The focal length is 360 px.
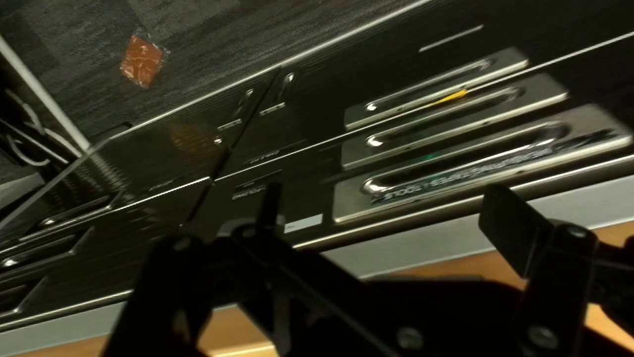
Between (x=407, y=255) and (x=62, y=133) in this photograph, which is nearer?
(x=407, y=255)

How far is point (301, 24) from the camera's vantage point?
3.398 ft

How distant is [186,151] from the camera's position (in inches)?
25.12

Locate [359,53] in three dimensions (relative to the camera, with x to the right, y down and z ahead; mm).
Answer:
(81, -250, 718)

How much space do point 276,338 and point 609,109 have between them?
30.6cm

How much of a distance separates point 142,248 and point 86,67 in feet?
3.268

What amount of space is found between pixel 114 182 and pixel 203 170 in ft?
0.780

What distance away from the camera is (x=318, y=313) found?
0.268 feet

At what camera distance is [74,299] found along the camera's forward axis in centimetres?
36.7

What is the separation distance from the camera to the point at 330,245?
0.283m

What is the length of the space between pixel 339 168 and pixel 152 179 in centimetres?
35.6

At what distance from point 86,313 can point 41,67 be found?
44.21 inches

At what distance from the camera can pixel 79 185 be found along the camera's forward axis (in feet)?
2.430

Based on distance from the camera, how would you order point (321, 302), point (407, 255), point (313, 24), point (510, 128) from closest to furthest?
point (321, 302) < point (407, 255) < point (510, 128) < point (313, 24)

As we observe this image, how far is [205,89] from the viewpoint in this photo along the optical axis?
3.798 ft

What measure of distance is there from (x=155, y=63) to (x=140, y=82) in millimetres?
84

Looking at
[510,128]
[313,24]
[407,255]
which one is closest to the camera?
[407,255]

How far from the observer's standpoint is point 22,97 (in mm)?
1167

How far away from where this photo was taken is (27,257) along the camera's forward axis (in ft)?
1.682

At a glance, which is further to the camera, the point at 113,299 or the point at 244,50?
the point at 244,50

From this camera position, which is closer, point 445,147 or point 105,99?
point 445,147

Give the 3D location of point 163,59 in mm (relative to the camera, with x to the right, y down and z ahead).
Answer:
(-473, -367, 1109)

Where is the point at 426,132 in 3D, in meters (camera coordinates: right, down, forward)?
(0.108, -0.047, 0.363)
